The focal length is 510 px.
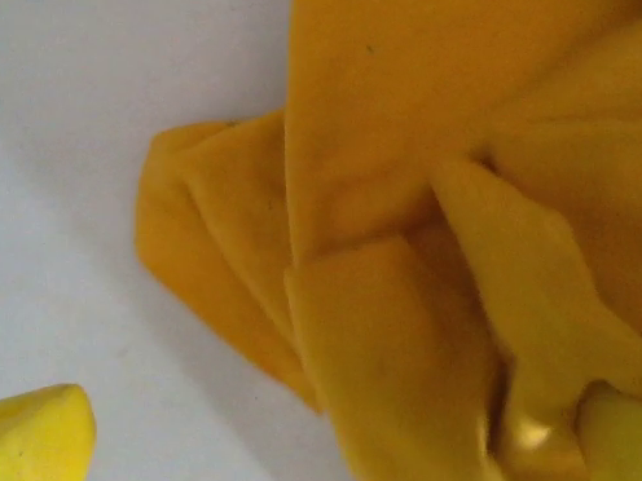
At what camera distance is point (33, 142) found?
0.449 feet

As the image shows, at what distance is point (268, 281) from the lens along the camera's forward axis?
135 millimetres

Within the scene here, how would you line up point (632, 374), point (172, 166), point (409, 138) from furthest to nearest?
point (172, 166), point (409, 138), point (632, 374)

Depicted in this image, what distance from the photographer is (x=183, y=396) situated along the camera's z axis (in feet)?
0.525

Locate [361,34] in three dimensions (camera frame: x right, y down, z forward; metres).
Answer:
(0.009, -0.046, 0.111)

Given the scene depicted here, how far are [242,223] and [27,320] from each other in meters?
0.075

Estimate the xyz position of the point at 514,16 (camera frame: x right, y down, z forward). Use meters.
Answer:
(0.043, -0.050, 0.110)

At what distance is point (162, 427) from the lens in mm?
163

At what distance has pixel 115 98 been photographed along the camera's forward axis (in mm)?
133

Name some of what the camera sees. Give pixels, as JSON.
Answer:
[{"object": "shirt", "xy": [456, 194]}]

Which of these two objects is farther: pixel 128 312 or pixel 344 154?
pixel 128 312

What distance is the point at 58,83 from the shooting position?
0.434 ft

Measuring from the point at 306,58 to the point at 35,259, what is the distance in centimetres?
9.8

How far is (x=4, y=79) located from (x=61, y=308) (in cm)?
6.6

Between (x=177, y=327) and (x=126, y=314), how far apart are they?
0.016 metres

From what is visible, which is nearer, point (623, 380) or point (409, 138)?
point (623, 380)

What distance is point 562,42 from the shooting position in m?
0.109

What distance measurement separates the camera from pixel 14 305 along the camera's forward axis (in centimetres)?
15.1
